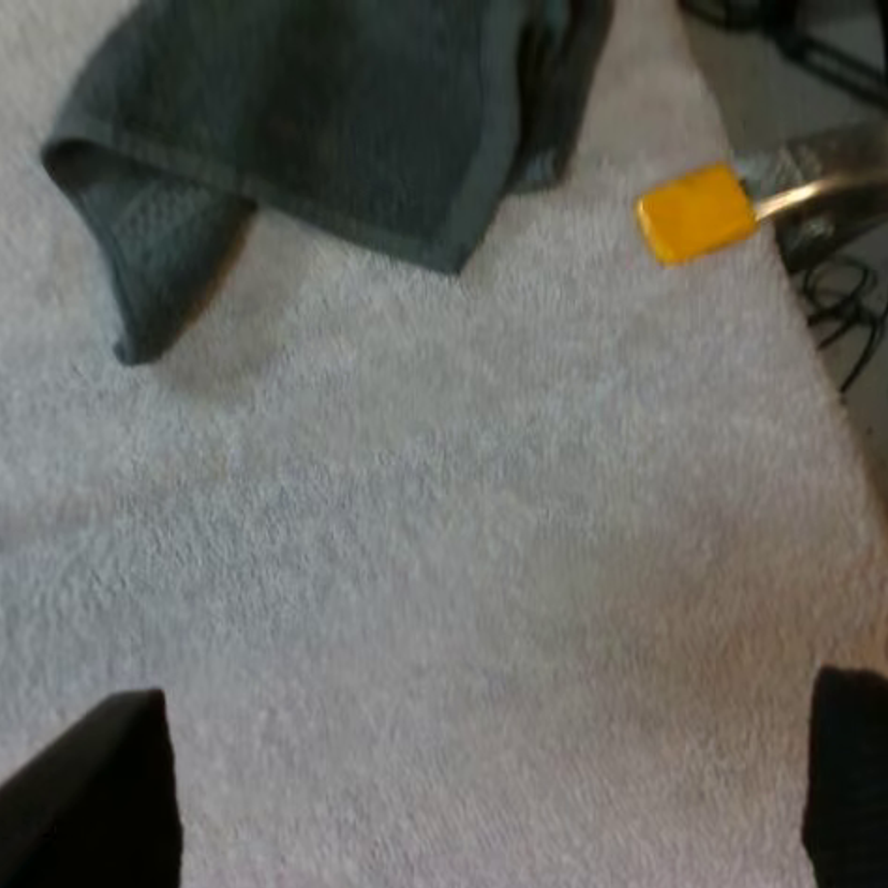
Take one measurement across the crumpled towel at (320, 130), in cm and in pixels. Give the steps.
Real size ≈ 19.2 cm
Opposite edges: (71, 202), (597, 51)
Size in the image = √((597 - 71)² + (202 - 51)²) = 547 px
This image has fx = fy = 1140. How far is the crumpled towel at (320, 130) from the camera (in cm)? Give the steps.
Depth = focal length · real size / size in the image = 1140 · 19.2 / 547 = 40.0 cm
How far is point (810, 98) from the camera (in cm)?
100.6
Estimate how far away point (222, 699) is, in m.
0.359
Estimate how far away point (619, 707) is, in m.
0.344
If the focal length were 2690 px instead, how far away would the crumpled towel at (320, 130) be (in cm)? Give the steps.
Depth = focal length · real size / size in the image = 2690 · 19.2 / 547 = 94.4 cm
